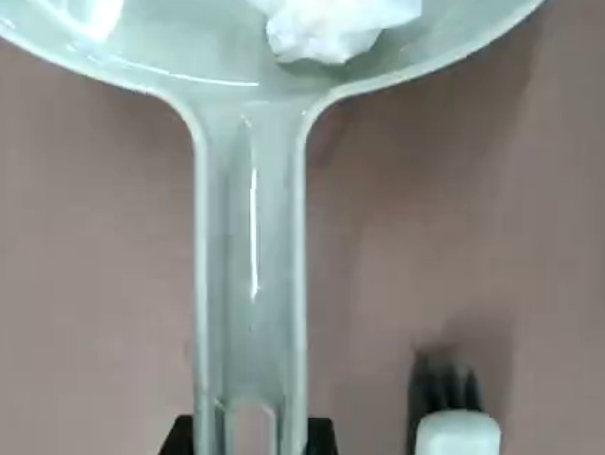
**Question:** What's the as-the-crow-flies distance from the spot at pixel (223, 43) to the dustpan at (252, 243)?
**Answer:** about 8.5cm

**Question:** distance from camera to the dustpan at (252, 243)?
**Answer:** about 15.4cm

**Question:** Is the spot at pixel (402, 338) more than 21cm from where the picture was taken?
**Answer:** yes

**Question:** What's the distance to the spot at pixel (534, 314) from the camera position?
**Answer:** about 29.5cm

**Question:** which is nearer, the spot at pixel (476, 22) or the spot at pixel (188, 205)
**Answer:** the spot at pixel (476, 22)

